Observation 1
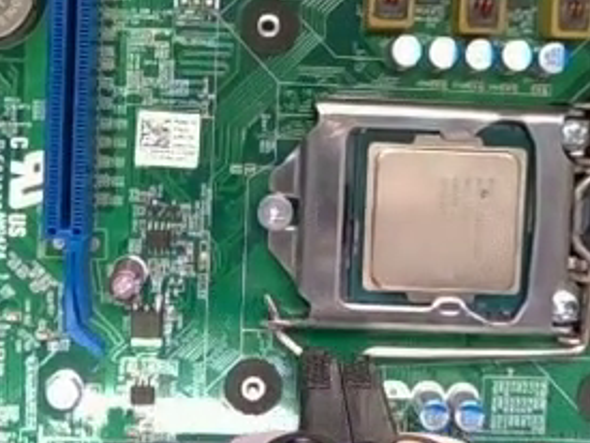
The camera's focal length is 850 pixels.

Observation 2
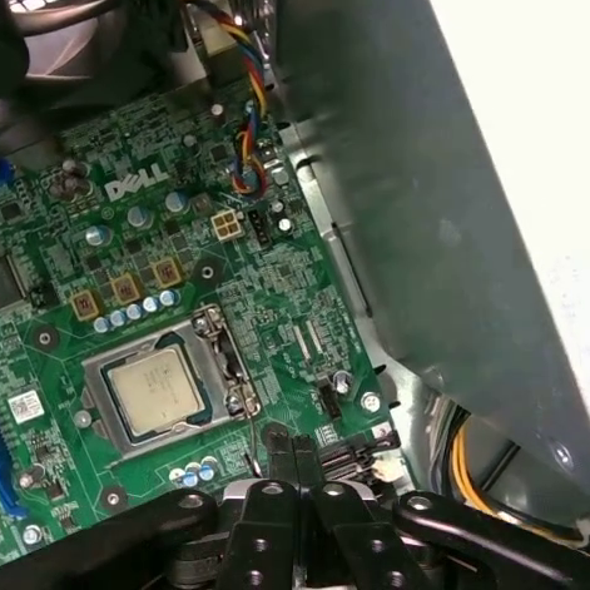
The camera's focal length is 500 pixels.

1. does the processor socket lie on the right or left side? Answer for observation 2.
left
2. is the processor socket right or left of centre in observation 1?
right
